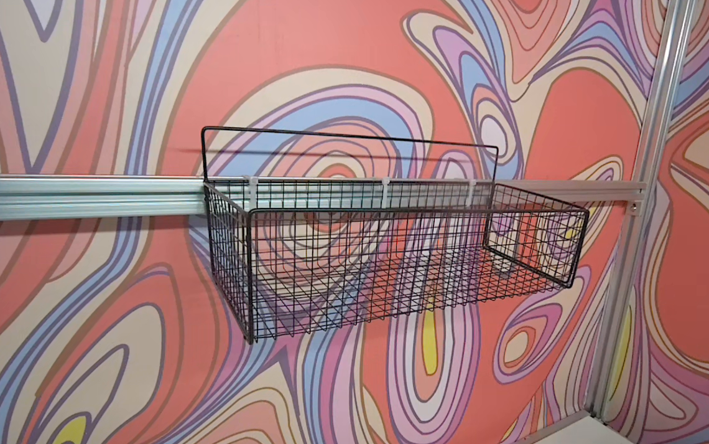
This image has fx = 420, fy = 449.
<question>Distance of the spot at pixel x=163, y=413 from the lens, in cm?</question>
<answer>roughly 45.5 cm</answer>
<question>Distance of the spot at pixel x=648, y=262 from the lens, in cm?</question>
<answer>roughly 75.6 cm</answer>
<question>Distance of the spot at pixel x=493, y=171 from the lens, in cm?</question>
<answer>roughly 62.1 cm</answer>
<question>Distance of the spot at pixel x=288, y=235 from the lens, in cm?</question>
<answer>roughly 49.4 cm</answer>
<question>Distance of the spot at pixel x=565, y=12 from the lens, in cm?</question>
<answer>roughly 63.0 cm</answer>
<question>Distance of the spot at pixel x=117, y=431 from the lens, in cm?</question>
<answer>roughly 43.6 cm</answer>
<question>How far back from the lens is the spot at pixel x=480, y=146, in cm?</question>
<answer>roughly 57.4 cm</answer>
